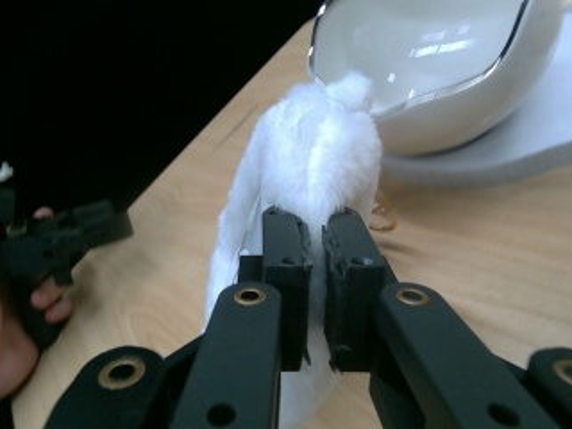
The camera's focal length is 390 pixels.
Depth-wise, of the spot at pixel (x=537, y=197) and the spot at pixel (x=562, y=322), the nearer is the spot at pixel (x=562, y=322).
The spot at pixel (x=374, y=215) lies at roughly 26.0 cm from the camera.
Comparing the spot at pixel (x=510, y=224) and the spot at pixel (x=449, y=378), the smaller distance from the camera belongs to the spot at pixel (x=449, y=378).
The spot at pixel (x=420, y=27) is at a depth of 26.7 cm.
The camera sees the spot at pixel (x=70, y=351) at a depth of 34.4 cm.
